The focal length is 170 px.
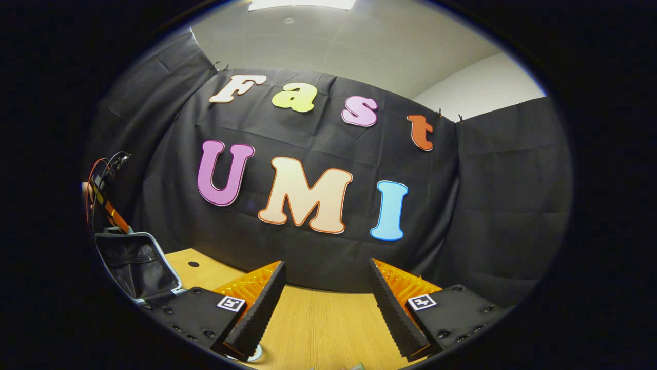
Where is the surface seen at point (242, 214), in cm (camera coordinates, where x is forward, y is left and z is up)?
(59.7, 35.5, -11.7)

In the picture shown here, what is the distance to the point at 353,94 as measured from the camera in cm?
82.7

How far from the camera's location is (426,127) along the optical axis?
859 millimetres

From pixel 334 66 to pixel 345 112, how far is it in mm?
1833

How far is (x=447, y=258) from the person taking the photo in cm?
69.9

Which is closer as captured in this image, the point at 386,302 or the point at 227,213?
the point at 386,302

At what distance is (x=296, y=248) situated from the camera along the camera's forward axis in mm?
623

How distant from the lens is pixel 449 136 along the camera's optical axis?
87.3 cm

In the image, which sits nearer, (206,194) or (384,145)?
(206,194)

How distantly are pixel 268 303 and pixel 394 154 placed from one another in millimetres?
854

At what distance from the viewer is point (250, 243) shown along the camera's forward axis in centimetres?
59.2

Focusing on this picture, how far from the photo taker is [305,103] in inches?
29.71

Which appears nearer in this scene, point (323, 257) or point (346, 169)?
point (323, 257)

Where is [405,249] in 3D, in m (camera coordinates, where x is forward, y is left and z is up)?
(0.692, -0.372, -0.334)

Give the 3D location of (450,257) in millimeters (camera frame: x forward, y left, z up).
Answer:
(682, -708, -452)

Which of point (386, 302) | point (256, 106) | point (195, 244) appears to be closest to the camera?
point (386, 302)

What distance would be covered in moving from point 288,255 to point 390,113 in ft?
3.324

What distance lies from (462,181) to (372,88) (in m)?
0.897

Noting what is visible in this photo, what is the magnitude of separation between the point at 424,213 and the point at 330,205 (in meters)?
0.491

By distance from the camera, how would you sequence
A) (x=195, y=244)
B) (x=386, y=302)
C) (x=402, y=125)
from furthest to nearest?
(x=402, y=125) > (x=195, y=244) > (x=386, y=302)

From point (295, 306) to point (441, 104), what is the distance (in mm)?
2431

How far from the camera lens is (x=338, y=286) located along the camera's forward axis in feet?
2.054

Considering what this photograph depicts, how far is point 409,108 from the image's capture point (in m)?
0.868
